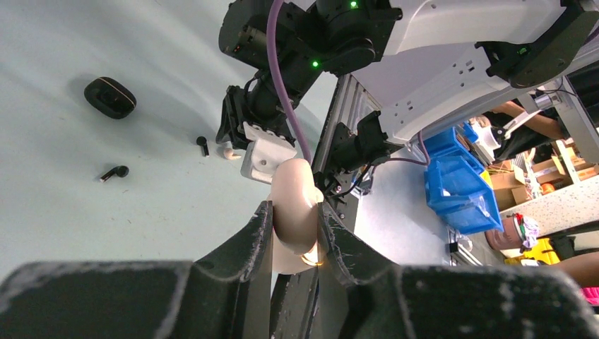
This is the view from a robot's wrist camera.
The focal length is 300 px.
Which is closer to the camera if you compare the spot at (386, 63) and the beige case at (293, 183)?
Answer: The beige case at (293, 183).
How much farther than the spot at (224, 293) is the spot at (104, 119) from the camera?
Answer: 13.1 inches.
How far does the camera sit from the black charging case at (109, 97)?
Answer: 14.6 inches.
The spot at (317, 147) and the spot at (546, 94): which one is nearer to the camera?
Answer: The spot at (317, 147).
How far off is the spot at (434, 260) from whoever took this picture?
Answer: 30.9 inches.
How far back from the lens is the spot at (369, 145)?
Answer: 22.5 inches.
